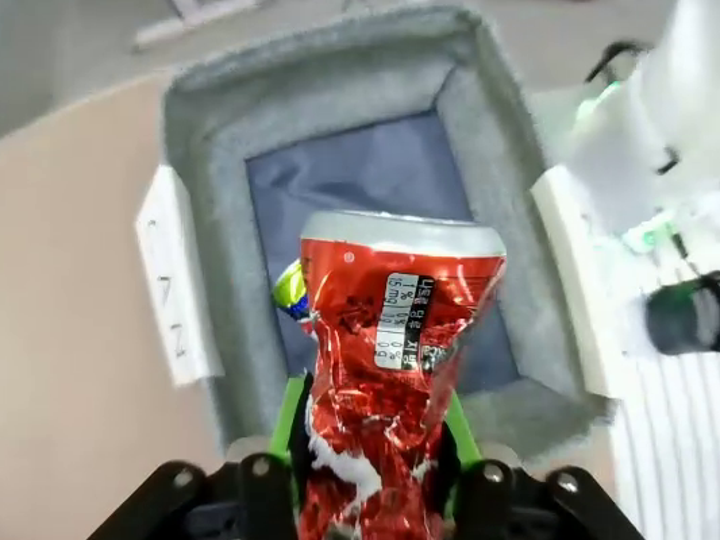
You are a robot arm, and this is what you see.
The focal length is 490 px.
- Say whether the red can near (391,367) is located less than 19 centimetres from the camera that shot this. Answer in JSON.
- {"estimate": true}
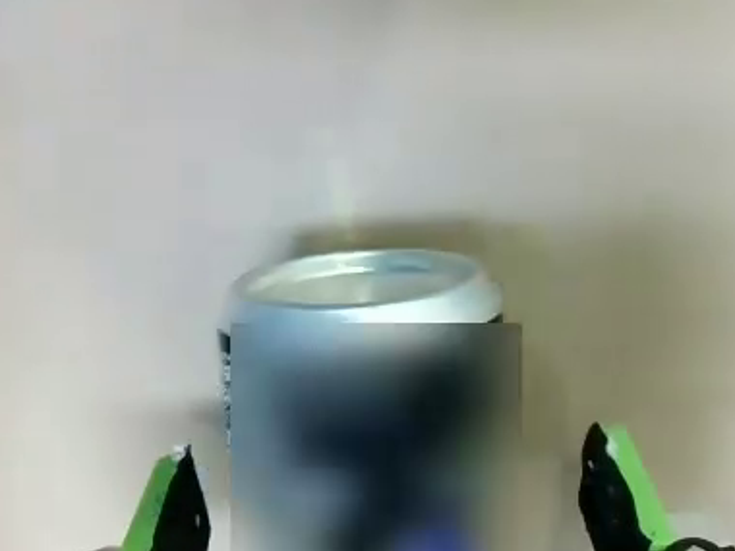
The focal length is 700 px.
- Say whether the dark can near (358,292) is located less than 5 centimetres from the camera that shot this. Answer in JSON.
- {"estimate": false}
